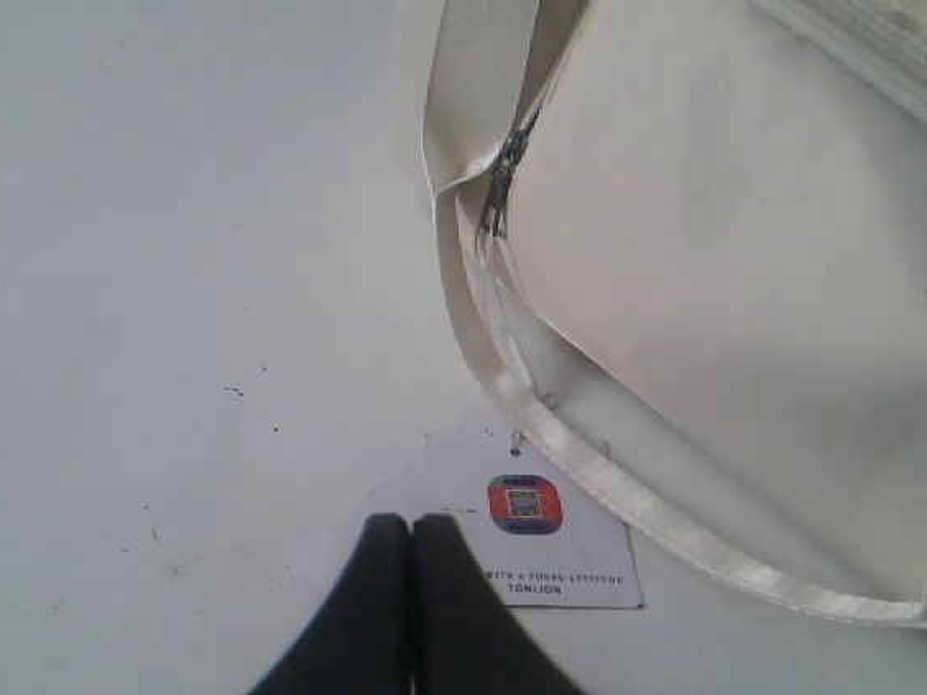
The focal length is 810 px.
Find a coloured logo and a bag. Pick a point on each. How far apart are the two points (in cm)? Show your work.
Coloured logo: at (523, 500), depth ≈ 28.8 cm
Bag: at (684, 188), depth ≈ 24.6 cm
Gap across the image ≈ 11.1 cm
Depth gap = 28.8 - 24.6 = 4.2 cm
Total distance = √(gap across the image² + depth gap²) = √(11.1² + 4.2²) = 11.9 cm
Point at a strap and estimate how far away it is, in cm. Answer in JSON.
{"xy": [479, 73], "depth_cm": 30.1}
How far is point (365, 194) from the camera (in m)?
0.436
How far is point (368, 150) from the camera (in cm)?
46.9
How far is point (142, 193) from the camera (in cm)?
43.7
